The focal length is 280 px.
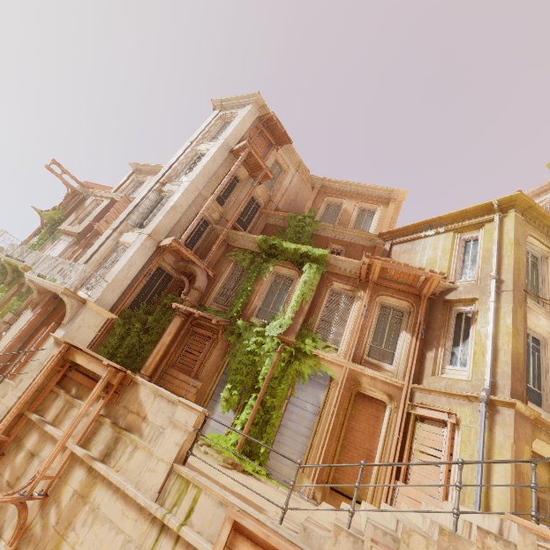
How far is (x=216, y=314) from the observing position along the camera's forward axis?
41.3 feet

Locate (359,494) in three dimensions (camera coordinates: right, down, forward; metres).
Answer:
(2.77, 7.21, 9.35)

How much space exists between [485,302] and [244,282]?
9.87 m

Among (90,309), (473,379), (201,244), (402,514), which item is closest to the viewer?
(402,514)

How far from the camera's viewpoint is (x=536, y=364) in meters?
9.83

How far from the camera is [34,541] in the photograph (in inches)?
210

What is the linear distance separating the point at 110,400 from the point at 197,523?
3.27m

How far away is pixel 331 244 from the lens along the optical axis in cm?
1765

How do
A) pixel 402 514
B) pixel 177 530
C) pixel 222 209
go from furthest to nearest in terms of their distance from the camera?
1. pixel 222 209
2. pixel 402 514
3. pixel 177 530

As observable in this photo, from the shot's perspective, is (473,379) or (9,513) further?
(473,379)

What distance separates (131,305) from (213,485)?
10.1 meters

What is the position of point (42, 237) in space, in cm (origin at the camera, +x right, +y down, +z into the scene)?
(-1896, -312, 2284)

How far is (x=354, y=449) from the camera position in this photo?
32.9ft

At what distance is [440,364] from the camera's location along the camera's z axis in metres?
10.5

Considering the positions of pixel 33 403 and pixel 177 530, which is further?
pixel 33 403

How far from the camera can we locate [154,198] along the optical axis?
1583 centimetres

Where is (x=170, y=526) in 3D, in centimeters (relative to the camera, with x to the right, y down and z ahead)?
(-180, 433, 488)

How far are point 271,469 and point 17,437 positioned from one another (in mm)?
7393

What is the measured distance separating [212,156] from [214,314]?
9.34 metres

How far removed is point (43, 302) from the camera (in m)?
12.5

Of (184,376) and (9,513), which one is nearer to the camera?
(9,513)

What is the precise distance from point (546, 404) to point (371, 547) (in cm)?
922

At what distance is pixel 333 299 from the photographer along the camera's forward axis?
1311 centimetres
